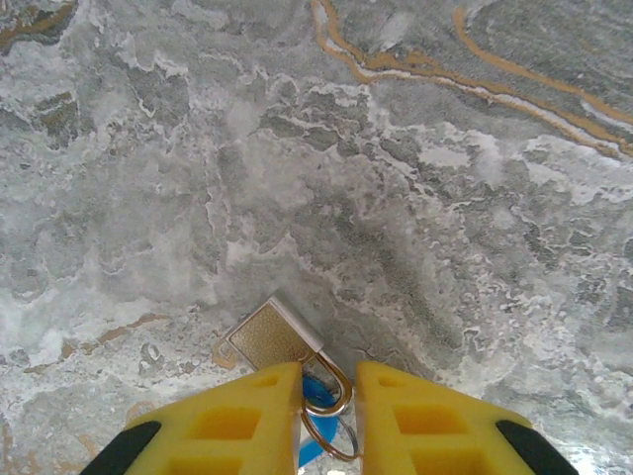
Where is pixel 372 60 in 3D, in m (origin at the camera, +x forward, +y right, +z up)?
(0.084, 0.011, 0.039)

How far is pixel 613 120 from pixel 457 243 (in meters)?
0.040

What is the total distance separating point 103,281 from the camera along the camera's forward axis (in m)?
0.103

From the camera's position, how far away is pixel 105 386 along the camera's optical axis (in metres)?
0.108

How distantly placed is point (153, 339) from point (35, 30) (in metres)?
0.083

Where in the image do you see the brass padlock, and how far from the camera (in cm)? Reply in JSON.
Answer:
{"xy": [269, 337], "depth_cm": 9.7}

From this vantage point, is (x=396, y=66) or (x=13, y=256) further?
(x=13, y=256)

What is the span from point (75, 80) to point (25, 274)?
5.4 cm

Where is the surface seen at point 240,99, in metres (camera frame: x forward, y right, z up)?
(0.090, -0.019, 0.032)

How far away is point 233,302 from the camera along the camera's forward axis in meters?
0.098

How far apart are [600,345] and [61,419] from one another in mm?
145

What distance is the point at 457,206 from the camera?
87 millimetres

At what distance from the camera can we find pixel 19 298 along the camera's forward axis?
108 mm

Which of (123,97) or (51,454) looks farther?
(51,454)

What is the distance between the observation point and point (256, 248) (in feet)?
0.313

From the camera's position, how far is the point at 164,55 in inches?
3.56

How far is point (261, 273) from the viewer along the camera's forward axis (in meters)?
0.096
